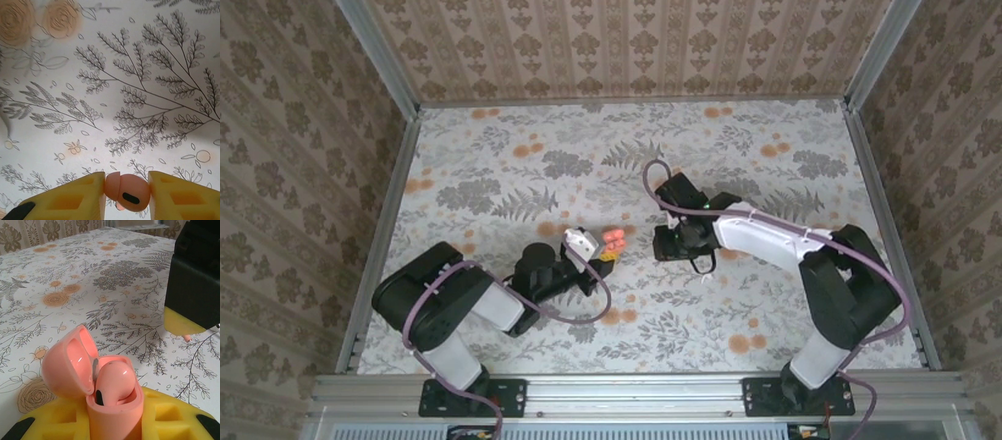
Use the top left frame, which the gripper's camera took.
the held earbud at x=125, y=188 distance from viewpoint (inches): 3.7
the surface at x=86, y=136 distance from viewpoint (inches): 5.8
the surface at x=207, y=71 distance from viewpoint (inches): 4.5
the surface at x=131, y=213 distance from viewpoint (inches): 5.8
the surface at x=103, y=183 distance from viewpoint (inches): 3.4
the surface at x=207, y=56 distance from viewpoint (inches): 4.4
